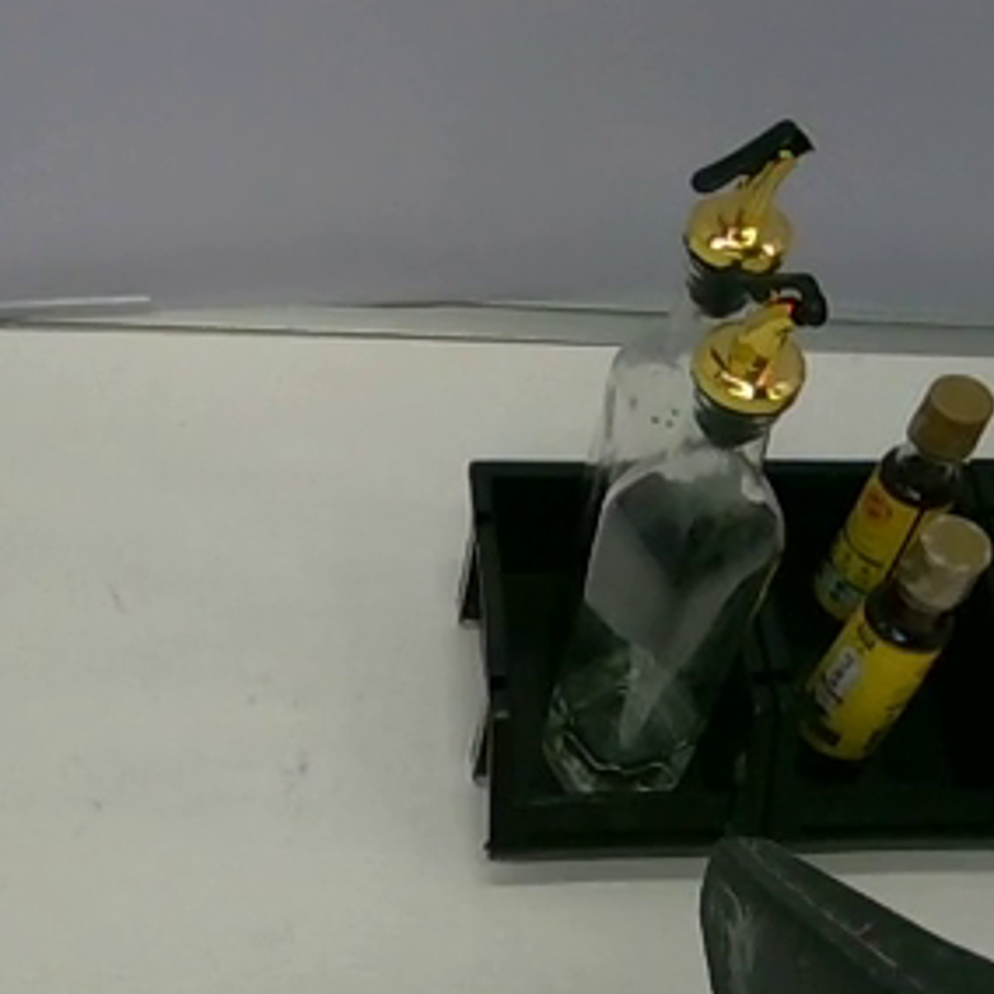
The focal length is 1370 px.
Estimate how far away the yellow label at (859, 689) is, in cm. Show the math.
True size ≈ 4.0 cm
Endpoints: (819, 662), (897, 714)
Size in pixels = √((897 - 819)² + (714 - 662)²) = 94 px
Depth = focal length · true size / size in pixels = 1370 · 4.0 / 94 = 58.3 cm
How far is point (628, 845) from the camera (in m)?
0.595
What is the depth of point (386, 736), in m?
0.652
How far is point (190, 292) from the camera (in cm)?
81.8
